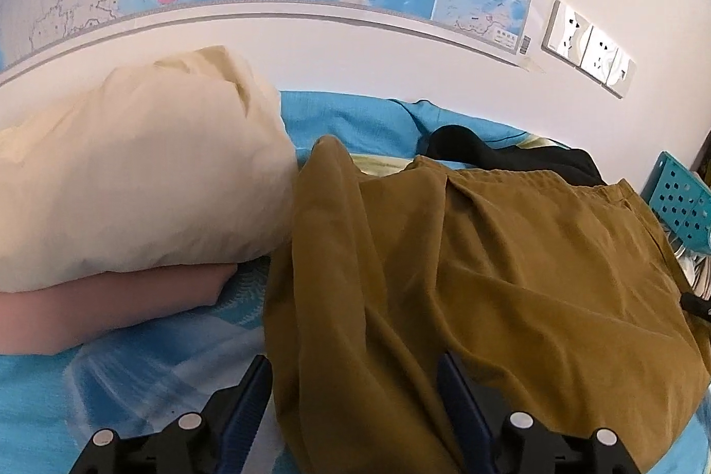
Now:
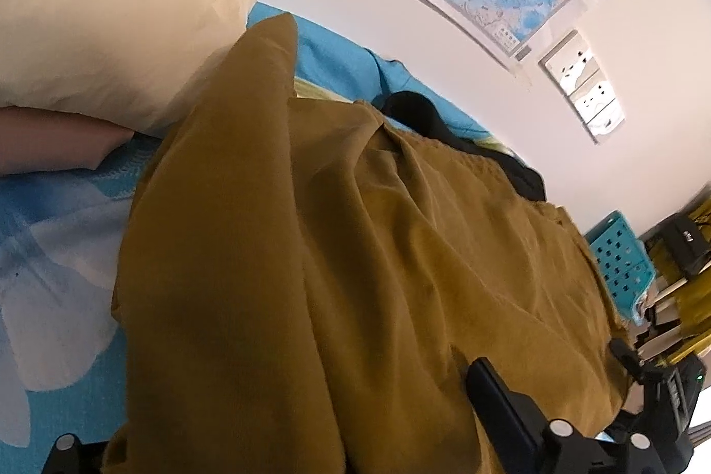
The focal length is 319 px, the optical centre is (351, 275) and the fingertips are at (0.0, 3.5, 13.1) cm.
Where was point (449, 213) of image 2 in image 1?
[532, 255]
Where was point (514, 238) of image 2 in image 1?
[590, 246]
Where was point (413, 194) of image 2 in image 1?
[498, 262]
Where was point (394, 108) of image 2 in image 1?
[439, 147]
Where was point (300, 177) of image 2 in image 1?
[395, 296]
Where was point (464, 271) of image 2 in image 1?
[562, 308]
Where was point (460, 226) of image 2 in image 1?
[543, 262]
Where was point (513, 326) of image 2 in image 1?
[615, 335]
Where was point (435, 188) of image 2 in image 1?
[510, 237]
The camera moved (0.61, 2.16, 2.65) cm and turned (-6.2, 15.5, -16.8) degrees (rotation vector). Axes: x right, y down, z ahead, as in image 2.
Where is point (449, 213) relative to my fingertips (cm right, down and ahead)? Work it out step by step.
Match in image 1: (532, 255)
Lens distortion: too large to triangulate
Depth ≈ 15.6 cm
Right of the camera ≈ 5.0 cm
Down from the camera ≈ -3.2 cm
Offset = (right, down, depth) - fingertips = (5.0, -3.2, 15.6) - (0.0, 3.5, 13.1) = (5.0, -6.7, 2.5) cm
Would closing now pinch that exact spot? no
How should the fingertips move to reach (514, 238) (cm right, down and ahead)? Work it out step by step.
Match in image 1: (590, 246)
Lens distortion: too large to triangulate
Depth ≈ 17.9 cm
Right of the camera ≈ 10.2 cm
Down from the camera ≈ -2.3 cm
Offset = (right, down, depth) - fingertips = (10.2, -2.3, 17.9) - (0.0, 3.5, 13.1) = (10.2, -5.8, 4.8) cm
Would closing now pinch that exact spot? no
